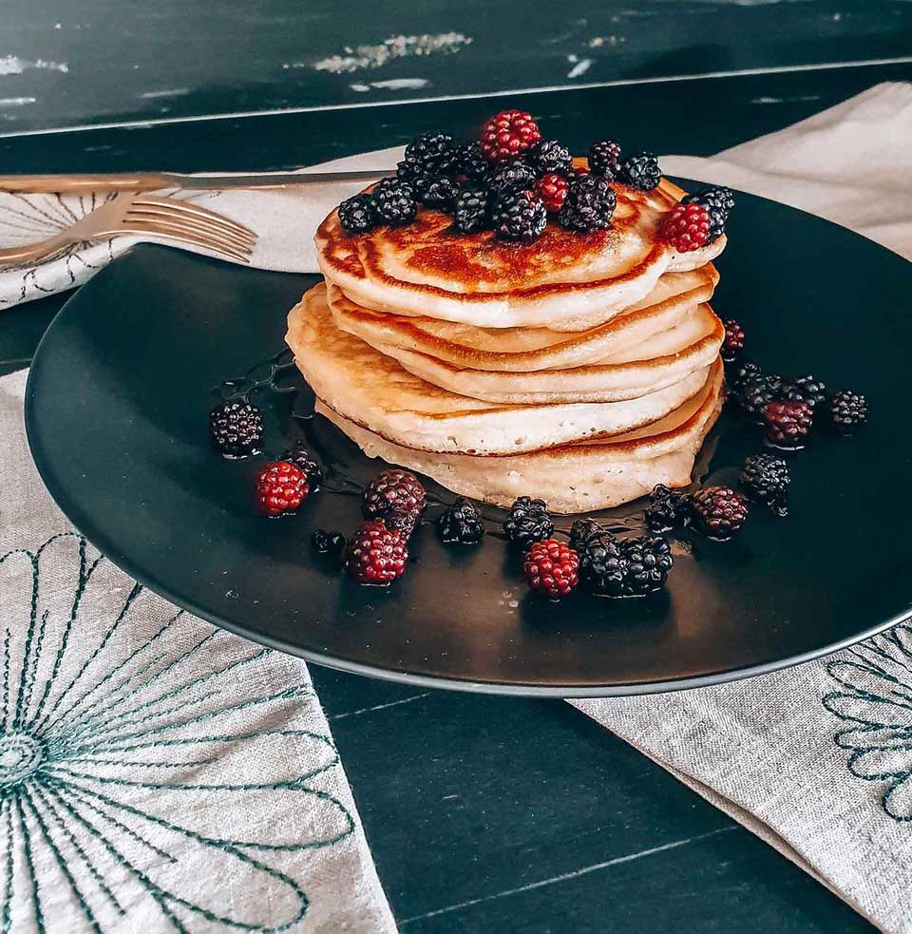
At its longest, the pancake stack measures roughly 11.8cm.
The longest side of the top pancake is approximately 10.9cm.
The berry pile at pixel (526,187) and the pancake stack at pixel (519,354) sit about 4.9cm from each other.
The physical length of the berry pile at pixel (526,187) comes to roughly 10.9cm.
